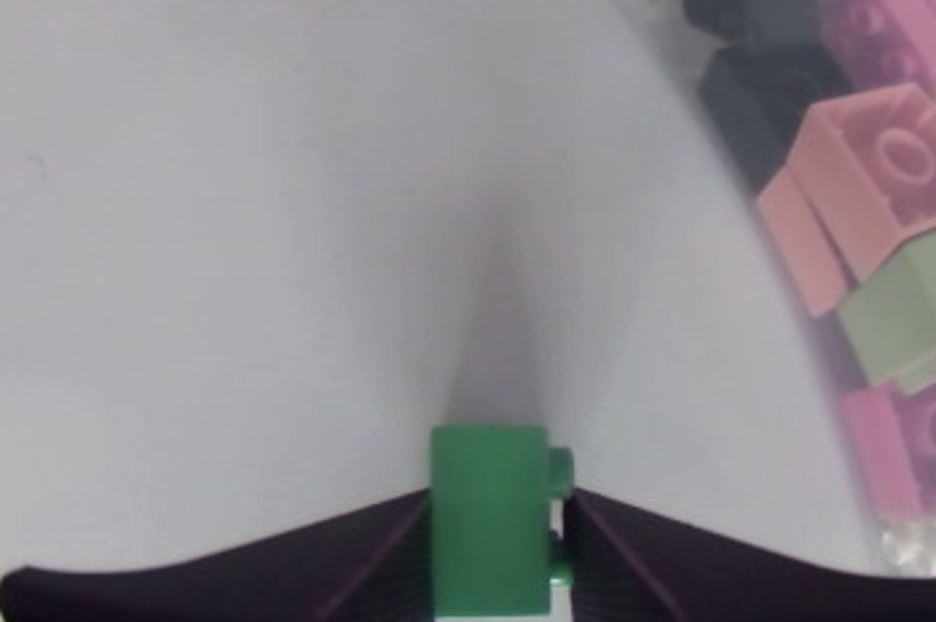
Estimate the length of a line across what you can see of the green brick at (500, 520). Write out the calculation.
Physical size ≈ 3.2 cm
Edges: (500, 424), (500, 615)
Size in the image = 615 - 424 = 191 px
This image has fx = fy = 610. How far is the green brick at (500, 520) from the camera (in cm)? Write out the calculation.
Distance = focal length × physical size / size in the image = 610 × 3.2 / 191 = 10.2 cm
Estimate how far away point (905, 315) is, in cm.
9.3
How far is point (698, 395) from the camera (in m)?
0.132
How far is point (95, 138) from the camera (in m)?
0.138
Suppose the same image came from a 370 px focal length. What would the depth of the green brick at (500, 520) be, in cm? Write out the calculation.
Distance = focal length × physical size / size in the image = 370 × 3.2 / 191 = 6.2 cm
